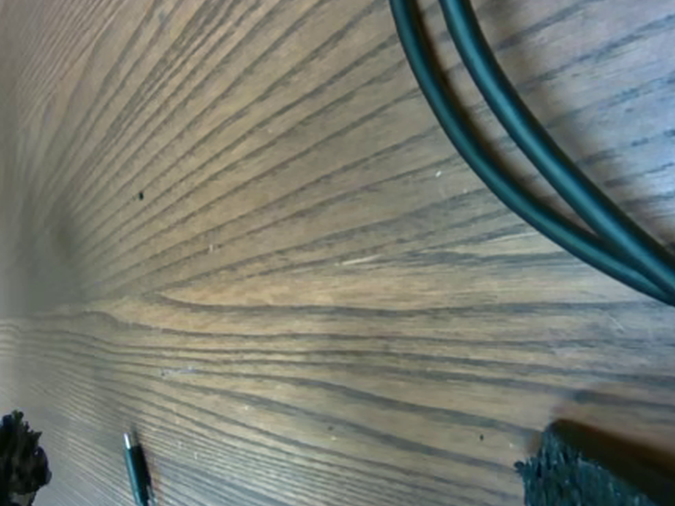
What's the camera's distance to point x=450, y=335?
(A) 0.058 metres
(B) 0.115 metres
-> (B) 0.115 metres
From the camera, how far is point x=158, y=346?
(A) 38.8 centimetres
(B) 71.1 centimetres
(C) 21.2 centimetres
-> (C) 21.2 centimetres
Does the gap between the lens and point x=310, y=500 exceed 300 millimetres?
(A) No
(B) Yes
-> (A) No
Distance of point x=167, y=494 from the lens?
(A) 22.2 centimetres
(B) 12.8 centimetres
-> (A) 22.2 centimetres
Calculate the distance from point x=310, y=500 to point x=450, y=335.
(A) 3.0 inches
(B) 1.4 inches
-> (A) 3.0 inches
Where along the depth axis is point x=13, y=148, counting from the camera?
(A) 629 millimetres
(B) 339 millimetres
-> (B) 339 millimetres
